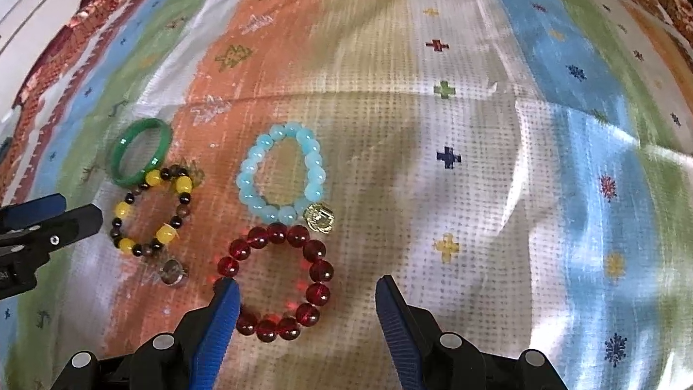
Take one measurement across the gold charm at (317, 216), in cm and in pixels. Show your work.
Actual span ≈ 1.9 cm
Opposite edges: (304, 212), (333, 222)
Span in pixels = √((333 - 304)² + (222 - 212)²) = 31 px
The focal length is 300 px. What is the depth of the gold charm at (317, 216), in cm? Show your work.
Distance from the camera = focal length × actual span / span in pixels = 300 × 1.9 / 31 = 18.4 cm
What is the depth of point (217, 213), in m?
0.197
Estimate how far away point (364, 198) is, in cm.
17.7
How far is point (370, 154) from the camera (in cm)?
18.6
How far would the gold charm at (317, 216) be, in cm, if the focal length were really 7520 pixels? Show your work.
Distance from the camera = focal length × actual span / span in pixels = 7520 × 1.9 / 31 = 460.9 cm
